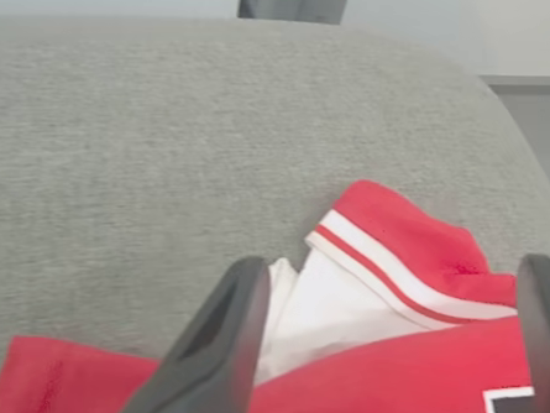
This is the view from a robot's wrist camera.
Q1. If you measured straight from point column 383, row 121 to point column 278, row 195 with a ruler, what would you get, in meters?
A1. Close to 0.085 meters.

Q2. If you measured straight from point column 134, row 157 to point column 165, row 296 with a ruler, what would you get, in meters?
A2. Close to 0.070 meters.

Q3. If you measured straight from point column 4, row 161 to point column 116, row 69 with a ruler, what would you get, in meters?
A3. Close to 0.073 meters.

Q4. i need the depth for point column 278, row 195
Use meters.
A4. It's roughly 0.291 meters from the lens.

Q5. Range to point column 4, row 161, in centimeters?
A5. 27.4 centimeters.

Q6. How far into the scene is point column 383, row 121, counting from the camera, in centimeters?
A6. Depth: 33.5 centimeters.

